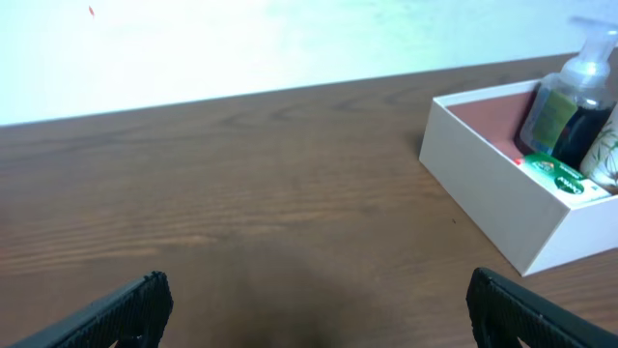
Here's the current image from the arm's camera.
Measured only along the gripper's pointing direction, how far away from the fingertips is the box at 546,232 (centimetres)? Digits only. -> 13.9
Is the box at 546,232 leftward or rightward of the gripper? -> right
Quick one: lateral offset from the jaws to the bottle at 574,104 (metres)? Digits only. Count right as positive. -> +0.292
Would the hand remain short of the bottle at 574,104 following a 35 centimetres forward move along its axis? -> no
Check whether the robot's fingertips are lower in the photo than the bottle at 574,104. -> yes
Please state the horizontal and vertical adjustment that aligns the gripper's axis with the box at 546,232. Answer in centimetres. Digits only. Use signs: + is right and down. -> [+19.3, +8.3]
